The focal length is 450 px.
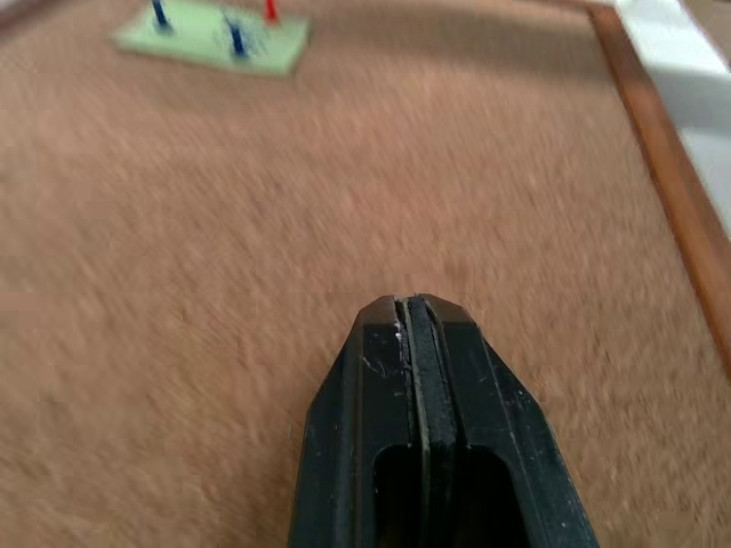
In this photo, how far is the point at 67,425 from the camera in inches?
3.45

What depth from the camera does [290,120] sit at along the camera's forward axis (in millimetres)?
166

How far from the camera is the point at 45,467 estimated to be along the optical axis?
3.28 inches

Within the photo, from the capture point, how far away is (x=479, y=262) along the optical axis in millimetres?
130

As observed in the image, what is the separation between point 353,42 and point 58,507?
0.21 meters

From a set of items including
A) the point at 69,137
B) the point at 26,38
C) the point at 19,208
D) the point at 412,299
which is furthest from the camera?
the point at 26,38

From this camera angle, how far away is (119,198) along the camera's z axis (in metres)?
0.13

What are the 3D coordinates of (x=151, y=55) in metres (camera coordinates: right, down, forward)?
(-0.092, -0.095, 0.189)

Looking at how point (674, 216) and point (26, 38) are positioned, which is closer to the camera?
point (674, 216)

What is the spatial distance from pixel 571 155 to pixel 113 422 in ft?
0.58

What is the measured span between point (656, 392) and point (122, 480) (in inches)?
4.73

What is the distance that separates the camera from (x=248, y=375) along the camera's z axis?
0.10 metres

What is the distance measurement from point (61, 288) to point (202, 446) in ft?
0.18

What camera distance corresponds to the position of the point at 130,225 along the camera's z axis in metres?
0.12

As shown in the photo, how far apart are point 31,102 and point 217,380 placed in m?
0.14

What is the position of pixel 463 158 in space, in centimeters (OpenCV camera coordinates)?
(3.6, -4.3, 16.3)

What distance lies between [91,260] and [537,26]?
0.27 meters

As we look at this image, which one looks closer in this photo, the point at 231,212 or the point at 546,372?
the point at 546,372

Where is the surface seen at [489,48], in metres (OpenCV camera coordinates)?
(0.065, -0.120, 0.233)

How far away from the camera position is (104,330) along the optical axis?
101mm

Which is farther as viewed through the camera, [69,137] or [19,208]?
[69,137]

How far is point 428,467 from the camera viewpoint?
0.194 feet

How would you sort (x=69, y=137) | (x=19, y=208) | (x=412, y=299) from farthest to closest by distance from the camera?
(x=69, y=137) > (x=19, y=208) > (x=412, y=299)
